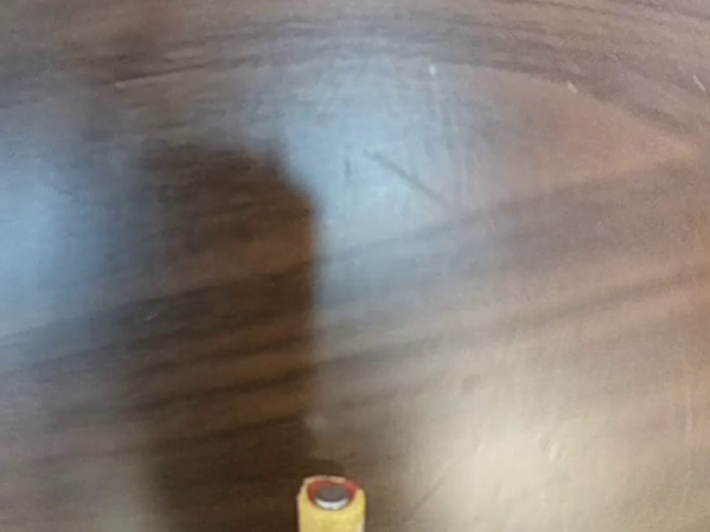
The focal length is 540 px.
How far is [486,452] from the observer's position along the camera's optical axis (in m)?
0.095

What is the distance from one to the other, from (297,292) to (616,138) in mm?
66

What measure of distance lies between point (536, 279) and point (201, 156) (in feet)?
0.202

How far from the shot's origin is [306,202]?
3.47 inches

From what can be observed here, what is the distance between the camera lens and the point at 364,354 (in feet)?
0.299

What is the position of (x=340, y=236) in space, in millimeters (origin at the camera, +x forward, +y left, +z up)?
(89, 2, 5)

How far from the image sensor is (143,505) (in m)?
0.089

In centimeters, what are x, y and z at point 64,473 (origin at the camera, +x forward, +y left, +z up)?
(8.6, 5.5, -3.8)

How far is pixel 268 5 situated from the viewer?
0.085 metres

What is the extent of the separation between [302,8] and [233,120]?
0.023m

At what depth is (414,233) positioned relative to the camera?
3.56 inches

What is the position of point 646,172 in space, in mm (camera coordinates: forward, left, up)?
(95, -57, 19)

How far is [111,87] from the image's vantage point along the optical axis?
0.271 ft

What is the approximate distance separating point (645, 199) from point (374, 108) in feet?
0.181

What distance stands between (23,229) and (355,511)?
0.242ft

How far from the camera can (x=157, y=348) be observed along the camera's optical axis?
8.7 centimetres

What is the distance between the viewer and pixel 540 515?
9.8 cm
